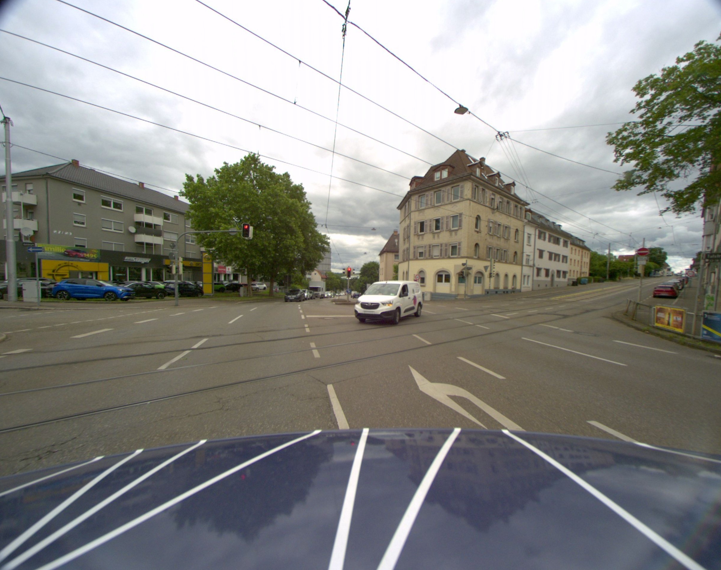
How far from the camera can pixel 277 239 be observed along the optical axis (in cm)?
3598

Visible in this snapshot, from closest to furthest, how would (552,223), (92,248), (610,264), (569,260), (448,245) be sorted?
1. (448,245)
2. (92,248)
3. (552,223)
4. (569,260)
5. (610,264)

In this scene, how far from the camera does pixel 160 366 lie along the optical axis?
5.77 m

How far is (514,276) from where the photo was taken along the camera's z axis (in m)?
36.2

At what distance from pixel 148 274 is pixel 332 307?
1408 inches

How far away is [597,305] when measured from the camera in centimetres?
2255

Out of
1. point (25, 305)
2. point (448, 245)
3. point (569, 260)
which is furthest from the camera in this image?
point (569, 260)

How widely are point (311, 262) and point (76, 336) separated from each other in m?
36.9

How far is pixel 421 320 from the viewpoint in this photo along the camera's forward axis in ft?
42.6

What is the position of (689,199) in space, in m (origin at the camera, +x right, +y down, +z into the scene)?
(13.94, -3.58, 11.23)

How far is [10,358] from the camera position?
20.3ft

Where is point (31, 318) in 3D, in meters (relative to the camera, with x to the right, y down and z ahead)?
(-15.45, 1.58, 13.10)

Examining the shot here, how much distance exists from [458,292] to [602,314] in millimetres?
13922

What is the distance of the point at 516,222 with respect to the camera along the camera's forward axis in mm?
35638

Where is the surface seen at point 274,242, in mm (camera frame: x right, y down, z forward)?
(-9433, -4651, 30159)

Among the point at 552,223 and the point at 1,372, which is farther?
the point at 552,223

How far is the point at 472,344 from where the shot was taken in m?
8.13

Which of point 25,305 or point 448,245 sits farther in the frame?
point 448,245

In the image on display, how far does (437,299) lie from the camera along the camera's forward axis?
31.7 m

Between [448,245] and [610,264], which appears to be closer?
[448,245]

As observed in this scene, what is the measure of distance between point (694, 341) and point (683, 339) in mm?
631

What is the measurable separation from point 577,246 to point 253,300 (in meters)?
72.3

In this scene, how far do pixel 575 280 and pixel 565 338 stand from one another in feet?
196
